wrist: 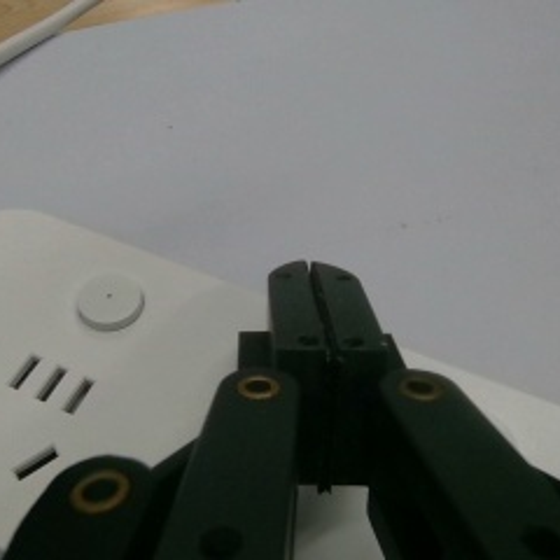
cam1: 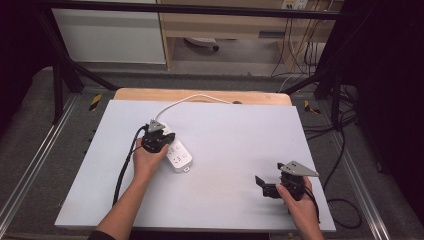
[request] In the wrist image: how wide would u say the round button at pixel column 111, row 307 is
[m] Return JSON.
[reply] {"answer_m": 0.014}
